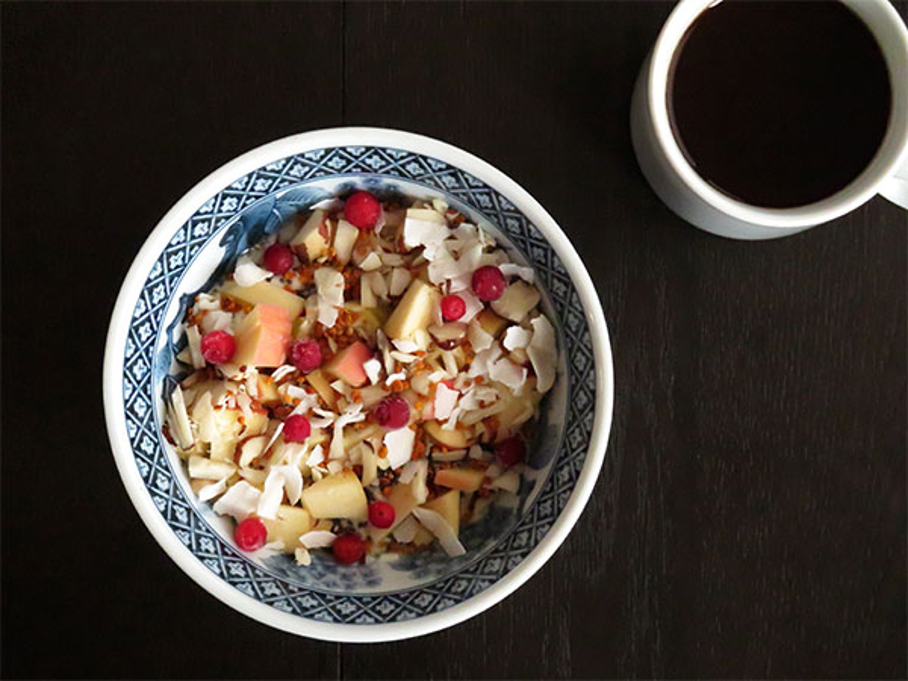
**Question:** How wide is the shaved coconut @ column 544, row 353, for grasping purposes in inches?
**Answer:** roughly 0.4 inches

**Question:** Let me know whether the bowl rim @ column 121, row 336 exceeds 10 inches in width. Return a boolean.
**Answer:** false

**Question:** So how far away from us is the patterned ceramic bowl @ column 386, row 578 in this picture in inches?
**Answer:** roughly 18.2 inches

